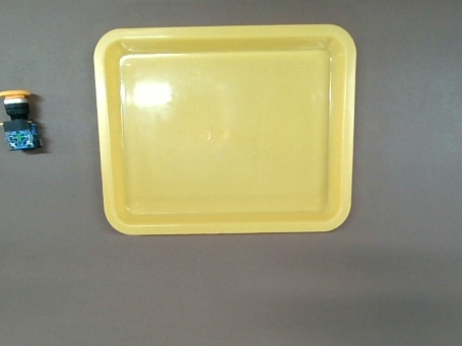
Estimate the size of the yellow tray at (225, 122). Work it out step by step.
Real size ≈ 33.7 cm
Edges: (100, 132), (353, 127)
Size in the image = sqrt((353 - 100)^2 + (132 - 127)^2) = 253 px
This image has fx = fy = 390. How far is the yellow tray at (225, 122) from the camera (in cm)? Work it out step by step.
Depth = focal length * real size / size in the image = 390 * 33.7 / 253 = 51.9 cm
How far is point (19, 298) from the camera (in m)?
0.58
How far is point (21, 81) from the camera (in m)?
0.54
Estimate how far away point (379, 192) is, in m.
0.55
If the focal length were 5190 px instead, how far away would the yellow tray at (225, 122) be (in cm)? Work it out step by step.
Depth = focal length * real size / size in the image = 5190 * 33.7 / 253 = 691.3 cm
